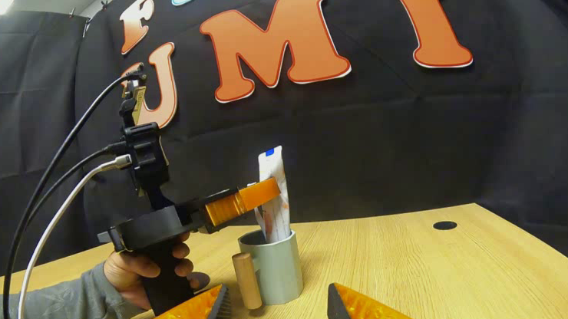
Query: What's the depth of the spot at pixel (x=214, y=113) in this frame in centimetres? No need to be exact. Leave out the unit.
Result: 67
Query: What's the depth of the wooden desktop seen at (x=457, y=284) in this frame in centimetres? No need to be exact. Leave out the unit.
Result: 22
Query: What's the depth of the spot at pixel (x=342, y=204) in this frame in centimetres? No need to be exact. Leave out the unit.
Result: 63
